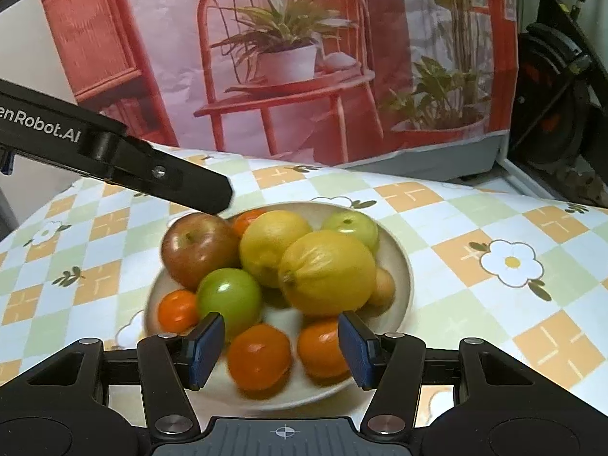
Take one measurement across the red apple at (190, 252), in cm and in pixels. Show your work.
True size ≈ 6.1 cm
Endpoints: (164, 267), (233, 229)
Size in pixels = √((233 - 164)² + (267 - 229)²) = 79 px
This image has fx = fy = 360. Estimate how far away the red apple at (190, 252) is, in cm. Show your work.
Distance from the camera = focal length × true size / size in pixels = 360 × 6.1 / 79 = 27.8 cm
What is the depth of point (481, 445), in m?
0.04
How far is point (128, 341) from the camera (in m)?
0.27
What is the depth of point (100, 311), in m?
0.30
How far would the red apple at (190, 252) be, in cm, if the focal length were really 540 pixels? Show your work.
Distance from the camera = focal length × true size / size in pixels = 540 × 6.1 / 79 = 41.7 cm
